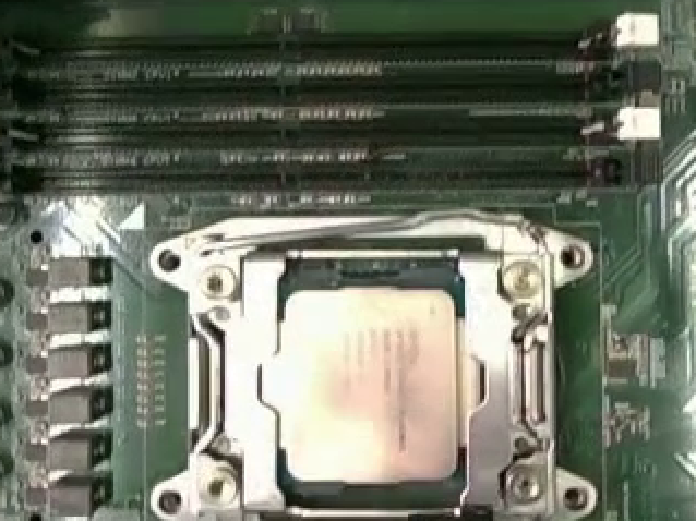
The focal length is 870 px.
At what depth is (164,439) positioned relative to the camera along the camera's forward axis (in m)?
0.206

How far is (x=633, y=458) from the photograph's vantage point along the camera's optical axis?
0.656 ft

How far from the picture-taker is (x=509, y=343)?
0.638ft

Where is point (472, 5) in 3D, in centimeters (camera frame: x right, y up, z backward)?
(2.9, 6.0, -19.9)

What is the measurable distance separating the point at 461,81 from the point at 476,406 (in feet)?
0.244

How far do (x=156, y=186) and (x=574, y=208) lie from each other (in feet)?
0.322

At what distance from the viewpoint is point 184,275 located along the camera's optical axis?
204 millimetres

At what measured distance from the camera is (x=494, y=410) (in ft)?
0.638

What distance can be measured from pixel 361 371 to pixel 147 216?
6.2 cm

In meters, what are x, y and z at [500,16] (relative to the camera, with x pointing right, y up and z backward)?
(0.036, 0.057, -0.198)

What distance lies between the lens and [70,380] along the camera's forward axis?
0.672ft

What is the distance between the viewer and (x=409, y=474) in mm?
195

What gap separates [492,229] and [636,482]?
68 millimetres

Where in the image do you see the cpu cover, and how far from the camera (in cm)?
(533,382), 19.5 cm

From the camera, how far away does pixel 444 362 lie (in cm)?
19.4
